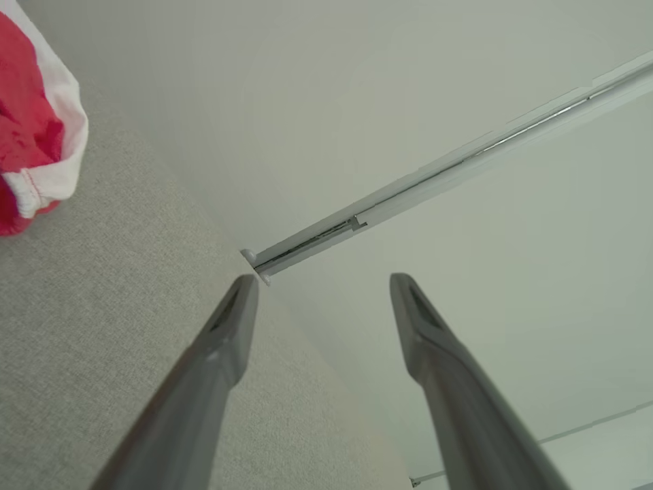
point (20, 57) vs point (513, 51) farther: Point (513, 51)
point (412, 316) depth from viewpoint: 8.6 centimetres
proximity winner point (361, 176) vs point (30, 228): Point (30, 228)
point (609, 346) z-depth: 92.8 centimetres
